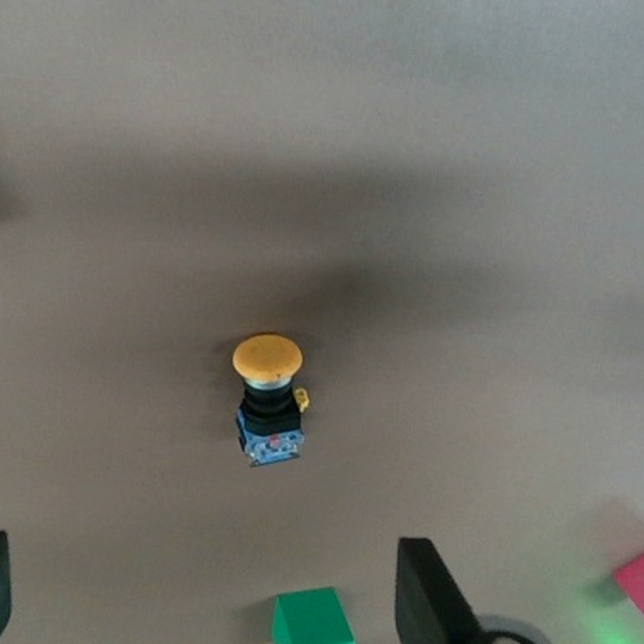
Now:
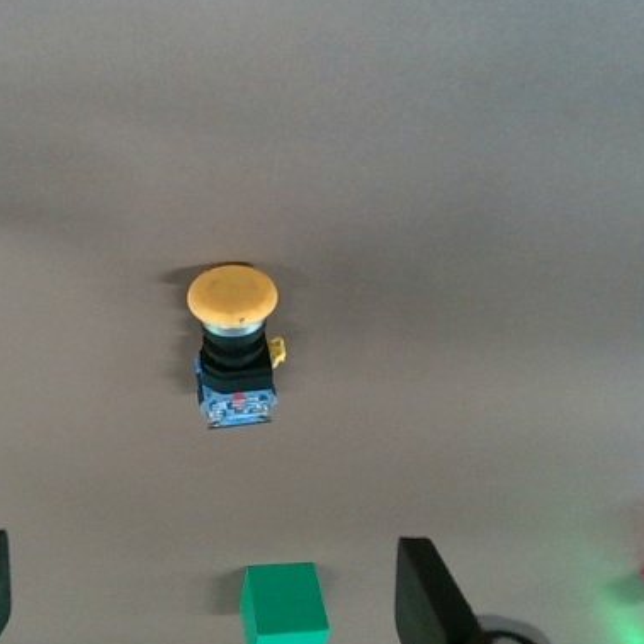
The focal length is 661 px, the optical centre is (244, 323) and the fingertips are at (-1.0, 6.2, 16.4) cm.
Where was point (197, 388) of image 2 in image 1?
[239, 433]
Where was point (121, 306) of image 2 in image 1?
[180, 372]
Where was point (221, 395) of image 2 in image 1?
[260, 437]
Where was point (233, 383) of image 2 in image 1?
[270, 426]
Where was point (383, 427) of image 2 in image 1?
[387, 457]
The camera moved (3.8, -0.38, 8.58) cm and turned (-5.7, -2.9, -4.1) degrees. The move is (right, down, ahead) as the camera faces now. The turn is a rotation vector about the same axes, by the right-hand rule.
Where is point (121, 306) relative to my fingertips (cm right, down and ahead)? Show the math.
In image 1: (180, 372)
Lens distortion: small
Without the rotation = (180, 372) rotated by (5.7, 2.9, 4.1) degrees = (213, 303)
Shift in x = 213 - 121 = 92 px
Pixels from centre = 213 - 244 = -31 px
Depth = (focal length * move right - pixels from centre * move ahead) / shift = (661 * 3.8 - (-31) * 8.58) / 92 = (2511.8 - (-265.98)) / 92 = 2777.78 / 92 = 30.2 cm
Right of the camera = (x - centre x) * depth / focal length = (121 - 244) * 30.2 / 661 = -5.6 cm
Down from the camera = (y - centre y) * depth / focal length = (306 - 323) * 30.2 / 661 = -0.8 cm
From the fingertips = (right, down, depth) - fingertips = (-5.6, -0.8, 30.2) - (-1.0, 6.2, 16.4) = (-4.6, -7.0, 13.8) cm
If I closed now, would that point be between the fingertips? no
